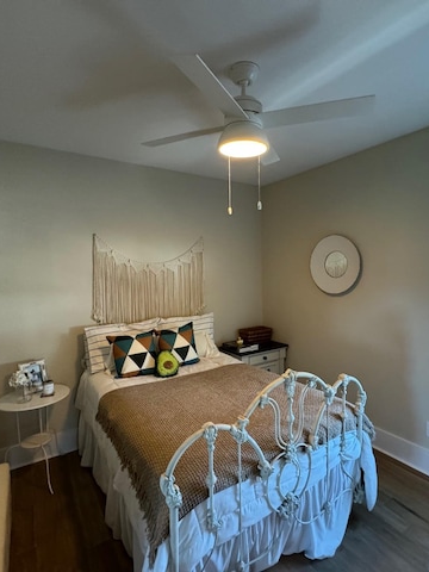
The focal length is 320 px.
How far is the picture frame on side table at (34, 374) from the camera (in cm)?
229.3
